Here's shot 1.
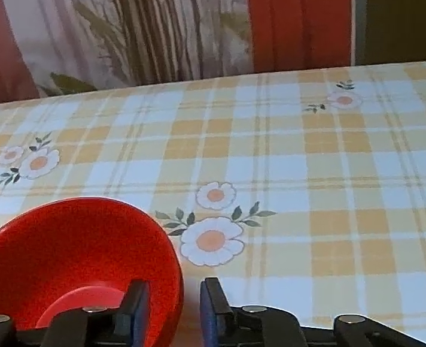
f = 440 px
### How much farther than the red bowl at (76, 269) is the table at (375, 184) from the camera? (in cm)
6.7 cm

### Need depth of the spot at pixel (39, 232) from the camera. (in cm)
20.6 cm

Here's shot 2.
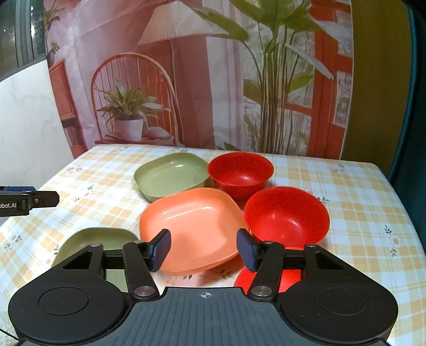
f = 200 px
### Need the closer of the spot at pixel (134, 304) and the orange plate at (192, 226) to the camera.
The spot at pixel (134, 304)

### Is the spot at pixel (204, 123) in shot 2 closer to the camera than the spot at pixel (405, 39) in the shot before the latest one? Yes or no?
No

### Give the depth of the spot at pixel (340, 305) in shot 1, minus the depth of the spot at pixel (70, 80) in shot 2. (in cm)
-41.9 cm

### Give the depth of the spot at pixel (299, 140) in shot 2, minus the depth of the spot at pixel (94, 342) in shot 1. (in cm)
39.8 cm

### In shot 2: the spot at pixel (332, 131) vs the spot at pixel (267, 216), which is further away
The spot at pixel (332, 131)

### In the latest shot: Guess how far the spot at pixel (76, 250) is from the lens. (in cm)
25.4 cm

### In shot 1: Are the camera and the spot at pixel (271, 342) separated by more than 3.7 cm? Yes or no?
Yes

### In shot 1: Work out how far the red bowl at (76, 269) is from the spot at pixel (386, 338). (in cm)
17.0 cm

